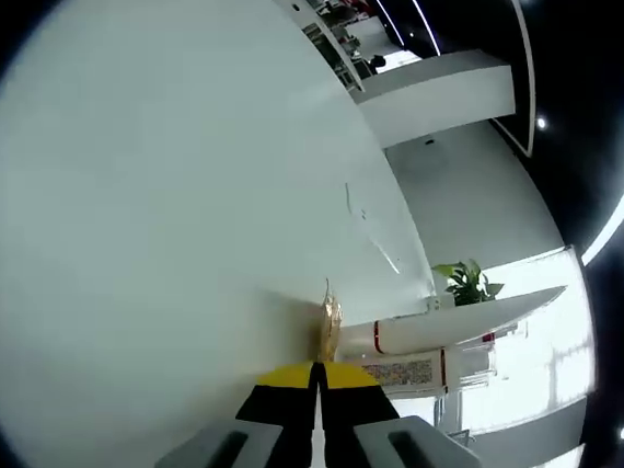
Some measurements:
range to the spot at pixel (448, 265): 95 centimeters
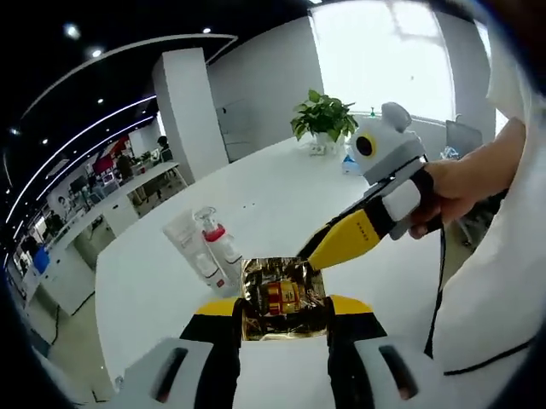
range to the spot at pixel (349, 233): 11 centimeters
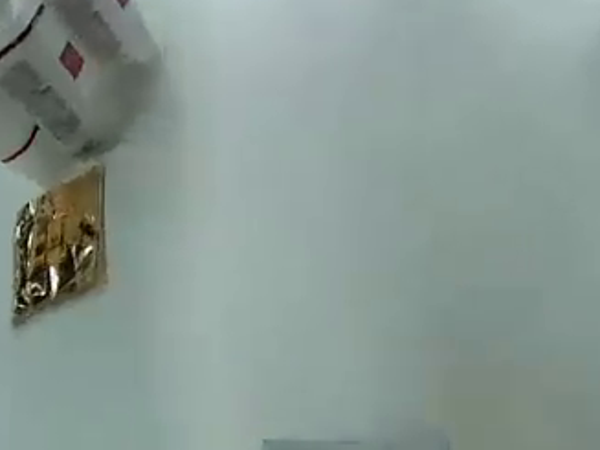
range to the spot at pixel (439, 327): 12 centimeters
